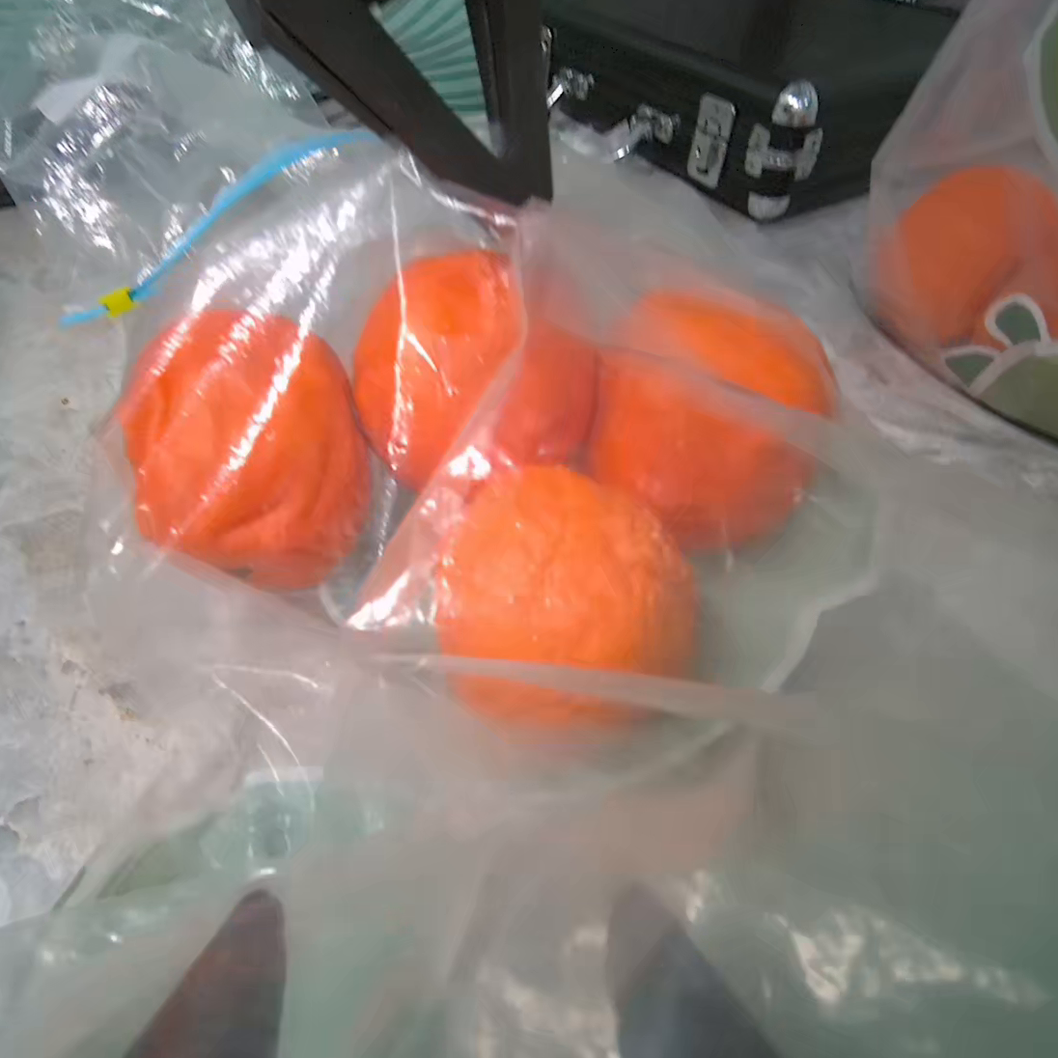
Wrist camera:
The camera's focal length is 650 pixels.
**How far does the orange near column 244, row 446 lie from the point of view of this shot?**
The camera is 6.7 inches from the orange near column 244, row 446.

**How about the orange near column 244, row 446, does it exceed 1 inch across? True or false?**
true

